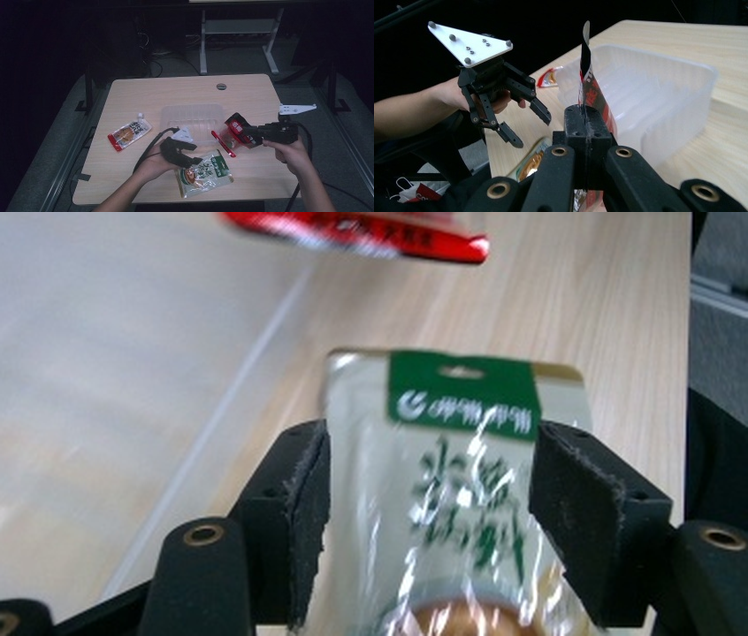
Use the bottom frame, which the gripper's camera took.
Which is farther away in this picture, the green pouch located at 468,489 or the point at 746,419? point at 746,419
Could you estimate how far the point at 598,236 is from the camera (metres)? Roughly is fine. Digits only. 0.28
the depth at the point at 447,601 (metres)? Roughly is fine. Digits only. 0.16
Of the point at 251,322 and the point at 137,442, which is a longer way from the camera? point at 251,322
